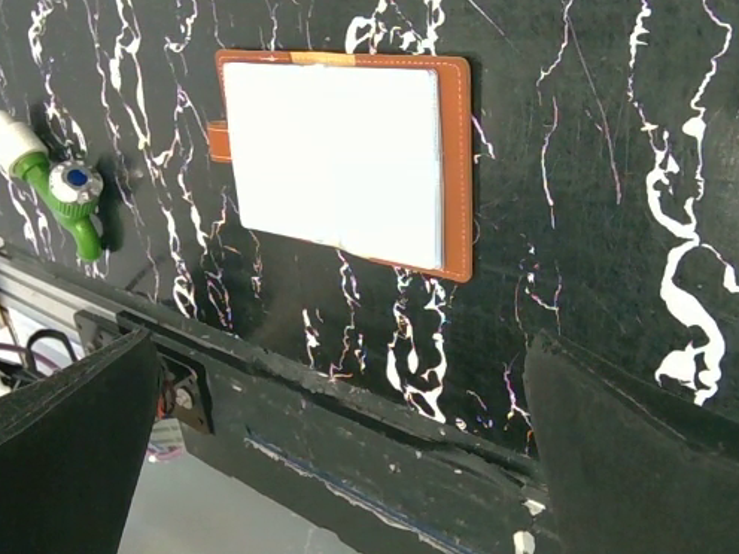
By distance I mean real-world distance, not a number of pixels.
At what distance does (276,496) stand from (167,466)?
0.181 m

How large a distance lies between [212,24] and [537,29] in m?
0.191

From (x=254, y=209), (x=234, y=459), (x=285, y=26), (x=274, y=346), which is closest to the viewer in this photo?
(x=285, y=26)

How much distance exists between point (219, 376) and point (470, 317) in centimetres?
25.8

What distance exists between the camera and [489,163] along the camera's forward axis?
0.918 feet

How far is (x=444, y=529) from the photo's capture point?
407mm

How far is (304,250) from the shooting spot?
1.245 ft

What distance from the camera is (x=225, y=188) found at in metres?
0.403

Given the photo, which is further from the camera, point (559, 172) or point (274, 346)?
point (274, 346)

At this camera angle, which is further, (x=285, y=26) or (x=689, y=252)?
(x=285, y=26)

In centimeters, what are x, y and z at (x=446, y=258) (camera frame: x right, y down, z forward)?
(3.6, -0.9, 30.9)

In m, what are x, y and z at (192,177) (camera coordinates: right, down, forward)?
(-0.117, -0.065, 0.420)

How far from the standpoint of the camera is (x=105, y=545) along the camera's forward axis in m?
0.114

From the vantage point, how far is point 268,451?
499mm

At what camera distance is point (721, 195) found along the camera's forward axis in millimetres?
228

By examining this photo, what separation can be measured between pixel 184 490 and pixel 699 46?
599 mm

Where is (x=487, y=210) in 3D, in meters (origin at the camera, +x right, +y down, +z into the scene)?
(0.053, -0.030, 0.290)

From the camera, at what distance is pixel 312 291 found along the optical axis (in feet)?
1.280

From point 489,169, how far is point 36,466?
0.748 feet

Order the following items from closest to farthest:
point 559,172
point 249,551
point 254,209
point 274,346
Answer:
point 559,172, point 254,209, point 274,346, point 249,551

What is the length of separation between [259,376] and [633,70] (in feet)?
1.090

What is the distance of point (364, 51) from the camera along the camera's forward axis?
0.296m

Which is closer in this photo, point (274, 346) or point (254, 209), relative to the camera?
point (254, 209)
